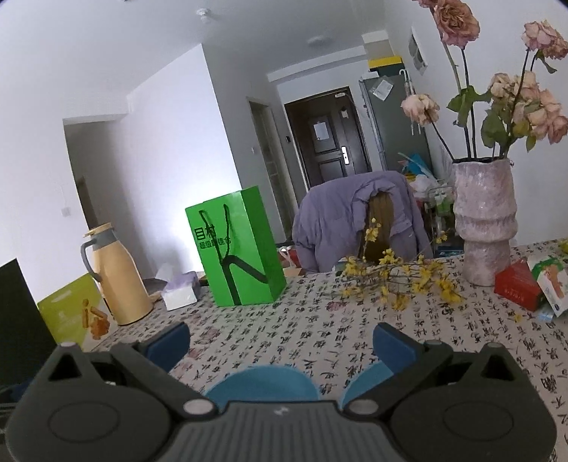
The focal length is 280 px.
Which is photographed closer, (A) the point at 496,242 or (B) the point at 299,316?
(A) the point at 496,242

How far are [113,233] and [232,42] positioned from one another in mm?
3267

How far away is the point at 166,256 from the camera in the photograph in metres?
3.83

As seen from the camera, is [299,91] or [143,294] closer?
[143,294]

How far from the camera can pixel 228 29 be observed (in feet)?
8.64

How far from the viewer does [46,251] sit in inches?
83.14

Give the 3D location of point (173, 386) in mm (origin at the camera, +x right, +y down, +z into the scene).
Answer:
(-28, 38, 58)

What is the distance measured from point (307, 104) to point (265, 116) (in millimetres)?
1012

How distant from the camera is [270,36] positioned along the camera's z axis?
3095mm

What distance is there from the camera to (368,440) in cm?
4.0

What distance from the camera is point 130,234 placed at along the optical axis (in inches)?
155.61

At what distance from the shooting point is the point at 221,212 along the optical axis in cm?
67.5

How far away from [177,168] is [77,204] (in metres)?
1.33

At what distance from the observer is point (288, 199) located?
15.258 ft

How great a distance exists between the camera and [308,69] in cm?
438.2

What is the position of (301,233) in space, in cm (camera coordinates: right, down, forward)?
(8.4, 1.1, 137.3)

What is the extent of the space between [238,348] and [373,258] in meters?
0.89

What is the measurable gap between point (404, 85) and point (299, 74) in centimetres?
247.9

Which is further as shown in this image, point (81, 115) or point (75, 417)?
point (81, 115)

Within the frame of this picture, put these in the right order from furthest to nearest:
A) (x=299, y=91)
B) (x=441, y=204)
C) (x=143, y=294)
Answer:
(x=299, y=91)
(x=441, y=204)
(x=143, y=294)

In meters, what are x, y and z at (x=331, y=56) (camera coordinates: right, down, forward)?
(0.815, -3.020, 4.123)

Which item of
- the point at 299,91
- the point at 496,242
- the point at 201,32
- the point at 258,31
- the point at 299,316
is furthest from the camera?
the point at 299,91

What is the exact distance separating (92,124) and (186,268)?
293.3 centimetres
